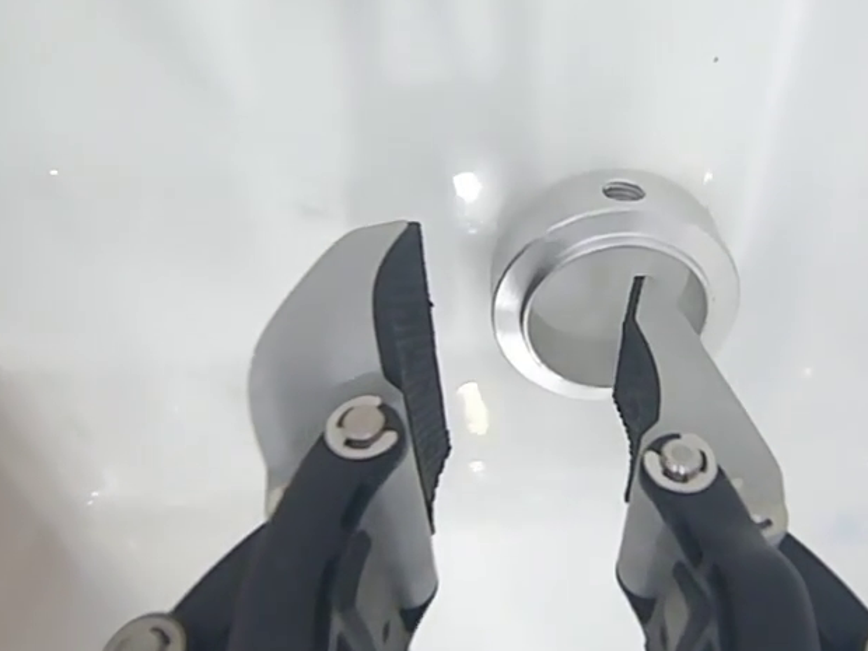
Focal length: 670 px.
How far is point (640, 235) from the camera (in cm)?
12.8
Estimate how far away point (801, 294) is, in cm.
15.2
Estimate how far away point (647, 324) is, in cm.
11.9
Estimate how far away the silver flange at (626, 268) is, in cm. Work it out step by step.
Actual span ≈ 4.8 cm
Endpoints: (495, 327), (716, 229)
Span in the image = sqrt((716 - 495)^2 + (327 - 229)^2) = 242 px
Distance from the camera = focal length * actual span / span in the image = 670 * 4.8 / 242 = 13.3 cm
